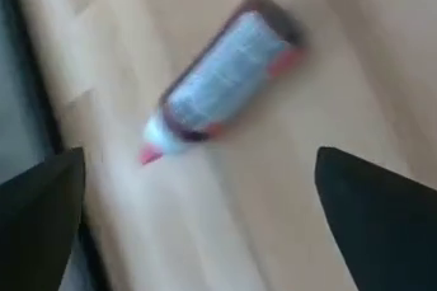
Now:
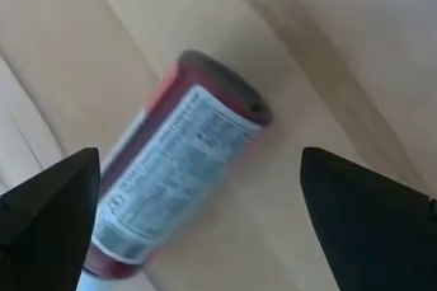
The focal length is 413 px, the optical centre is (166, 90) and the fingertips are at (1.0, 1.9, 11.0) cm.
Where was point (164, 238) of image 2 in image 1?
[219, 116]
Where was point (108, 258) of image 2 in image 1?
[182, 126]
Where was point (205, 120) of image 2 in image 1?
[251, 35]
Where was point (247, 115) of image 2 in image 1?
[284, 37]
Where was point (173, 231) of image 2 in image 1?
[225, 112]
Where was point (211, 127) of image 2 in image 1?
[255, 41]
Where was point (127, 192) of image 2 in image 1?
[198, 79]
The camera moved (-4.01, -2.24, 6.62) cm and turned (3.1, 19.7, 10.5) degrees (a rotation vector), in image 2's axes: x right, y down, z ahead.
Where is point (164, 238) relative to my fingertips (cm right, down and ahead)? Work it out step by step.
In image 1: (219, 116)
Lens distortion: small
Corrected for the turn = (219, 116) rotated by (-3.1, -19.7, -10.5) degrees = (82, 142)
Disparity in y = 142 - 238 = -96 px
Pixels from centre = 142 - 90 = 52 px
Depth = (focal length * move down - pixels from centre * move ahead) / disparity = (413 * (-2.24) - 52 * 6.62) / (-96) = (-925.12 - 344.24) / (-96) = -1269.36 / (-96) = 13.2 cm
Right of the camera = (x - centre x) * depth / focal length = (164 - 166) * 13.2 / 413 = -0.1 cm
Down from the camera = (y - centre y) * depth / focal length = (238 - 90) * 13.2 / 413 = 4.7 cm
Offset = (right, down, depth) - fingertips = (-0.1, 4.7, 13.2) - (1.0, 1.9, 11.0) = (-1.1, 2.8, 2.2) cm
Between the fingers? no
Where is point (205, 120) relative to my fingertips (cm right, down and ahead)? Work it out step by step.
In image 1: (251, 35)
Lens distortion: small
Corrected for the turn = (251, 35) rotated by (-3.1, -19.7, -10.5) degrees = (99, 57)
Disparity in x = 99 - 205 = -106 px
Pixels from centre = 99 - 166 = -67 px
Depth = (focal length * move right - pixels from centre * move ahead) / disparity = (413 * (-4.01) - (-67) * 6.62) / (-106) = (-1656.13 - (-443.54)) / (-106) = -1212.59 / (-106) = 11.4 cm
Right of the camera = (x - centre x) * depth / focal length = (205 - 166) * 11.4 / 413 = 1.1 cm
Down from the camera = (y - centre y) * depth / focal length = (120 - 90) * 11.4 / 413 = 0.8 cm
Offset = (right, down, depth) - fingertips = (1.1, 0.8, 11.4) - (1.0, 1.9, 11.0) = (0.1, -1.1, 0.4) cm
Between the fingers? maybe
